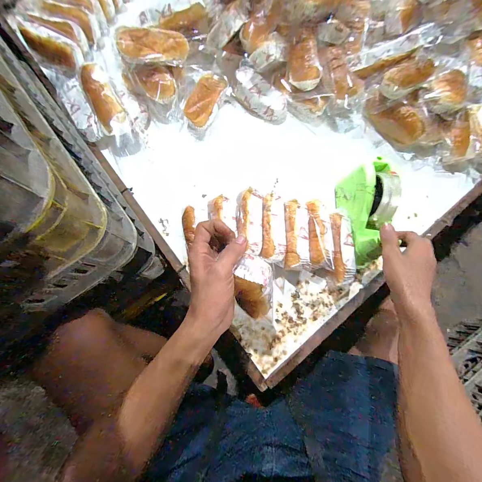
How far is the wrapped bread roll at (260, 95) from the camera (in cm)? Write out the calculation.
Edge pixels: (234, 76), (285, 119)
True size ≈ 15.5 cm
Size in the image = sqrt((285 - 234)^2 + (119 - 76)^2) = 67 px
Focal length ≈ 230 px
Distance = focal length * true size / size in the image = 230 * 15.5 / 67 = 53.2 cm
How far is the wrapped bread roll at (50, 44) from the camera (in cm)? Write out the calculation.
Edge pixels: (17, 21), (84, 63)
True size ≈ 18.2 cm
Size in the image = sqrt((84 - 17)^2 + (63 - 21)^2) = 79 px
Distance = focal length * true size / size in the image = 230 * 18.2 / 79 = 53.0 cm
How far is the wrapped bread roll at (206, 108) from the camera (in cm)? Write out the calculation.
Edge pixels: (216, 74), (190, 130)
True size ≈ 14.4 cm
Size in the image = sqrt((216 - 190)^2 + (130 - 74)^2) = 62 px
Distance = focal length * true size / size in the image = 230 * 14.4 / 62 = 53.4 cm
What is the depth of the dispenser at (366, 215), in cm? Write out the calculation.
Edge pixels: (361, 164), (361, 268)
True size ≈ 19.5 cm
Size in the image = 268 - 164 = 104 px
Distance = focal length * true size / size in the image = 230 * 19.5 / 104 = 43.1 cm
